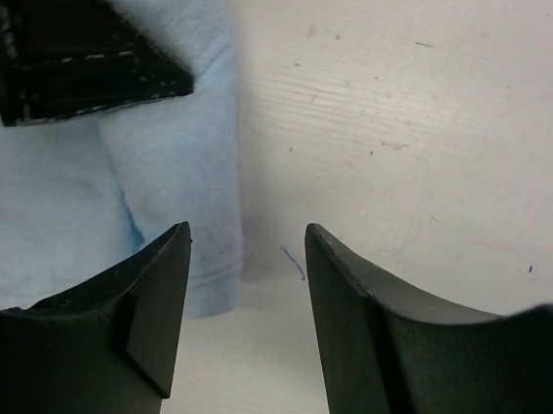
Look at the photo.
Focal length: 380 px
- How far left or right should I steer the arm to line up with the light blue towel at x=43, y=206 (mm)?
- Left: 126 mm
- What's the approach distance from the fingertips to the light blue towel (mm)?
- 58 mm
